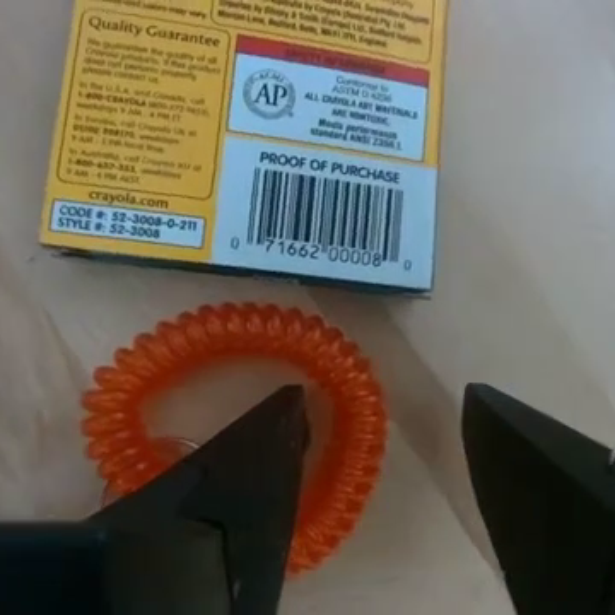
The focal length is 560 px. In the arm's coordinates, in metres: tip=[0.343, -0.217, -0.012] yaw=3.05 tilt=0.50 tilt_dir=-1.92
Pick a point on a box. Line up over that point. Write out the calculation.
Box: pixel (250, 128)
Spot straight below the gripper: (389, 409)
Gap right in the picture ≈ -0.028 m
Gap up in the picture ≈ 0.049 m
Picture right, in the arm's axes = (cos(yaw), sin(yaw)) = (cos(3.05), sin(3.05)) = (-0.996, 0.091)
Picture up, in the arm's axes = (-sin(yaw), cos(yaw)) = (-0.091, -0.996)
Move = gap right × picture right + gap up × picture up = -0.028 × (-0.996, 0.091) + 0.049 × (-0.091, -0.996) = (0.023, -0.051) m
Goal = tip + move = (0.343, -0.217) + (0.023, -0.051) = (0.366, -0.268) m
Length of the move = √(0.023² + (-0.051)²) = 0.056 m
Already lined up (within 0.02 m)? 0.056 ≥ 0.02, so no
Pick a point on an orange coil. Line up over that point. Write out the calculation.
Orange coil: pixel (226, 332)
Spot straight below the gripper: (389, 409)
Gap right in the picture ≈ -0.031 m
Gap up in the picture ≈ 0.014 m
Picture right, in the arm's axes = (cos(yaw), sin(yaw)) = (cos(3.05), sin(3.05)) = (-0.996, 0.091)
Picture up, in the arm's axes = (-sin(yaw), cos(yaw)) = (-0.091, -0.996)
Move = gap right × picture right + gap up × picture up = -0.031 × (-0.996, 0.091) + 0.014 × (-0.091, -0.996) = (0.030, -0.017) m
Goal = tip + move = (0.343, -0.217) + (0.030, -0.017) = (0.373, -0.234) m
Length of the move = √(0.030² + (-0.017)²) = 0.034 m
Already lined up (within 0.02 m)? 0.034 ≥ 0.02, so no
